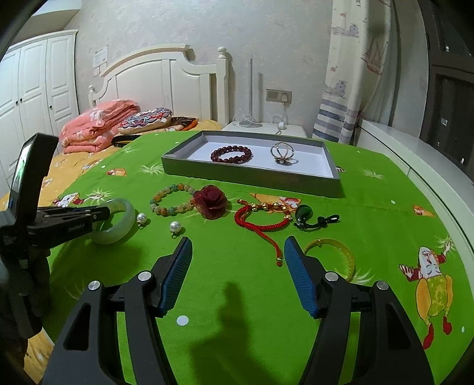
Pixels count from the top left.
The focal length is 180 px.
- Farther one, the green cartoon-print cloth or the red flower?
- The more distant is the red flower.
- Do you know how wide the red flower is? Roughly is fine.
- Somewhere near 4 cm.
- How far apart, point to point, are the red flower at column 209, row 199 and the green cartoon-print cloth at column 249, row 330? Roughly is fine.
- My estimate is 15 cm.
